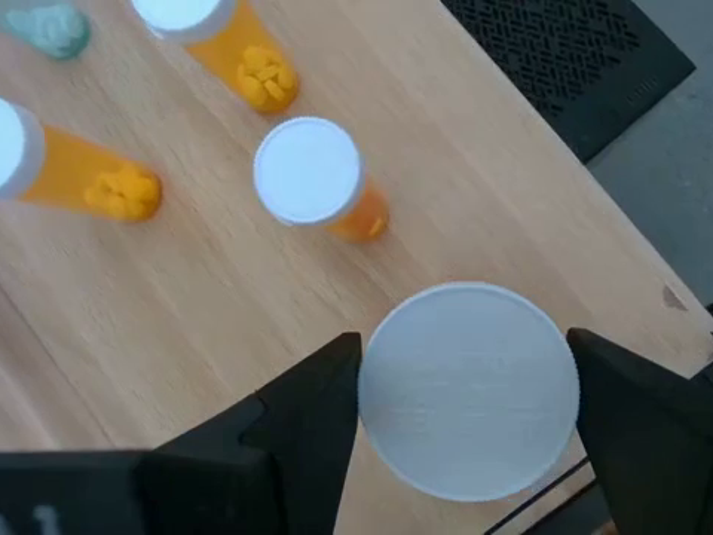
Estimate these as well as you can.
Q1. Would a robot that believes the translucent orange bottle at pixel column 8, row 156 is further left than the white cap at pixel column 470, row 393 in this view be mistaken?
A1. No

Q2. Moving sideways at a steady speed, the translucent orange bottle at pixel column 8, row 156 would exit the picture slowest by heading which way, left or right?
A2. Right

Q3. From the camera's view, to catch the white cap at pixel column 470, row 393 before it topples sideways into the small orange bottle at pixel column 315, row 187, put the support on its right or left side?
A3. Left

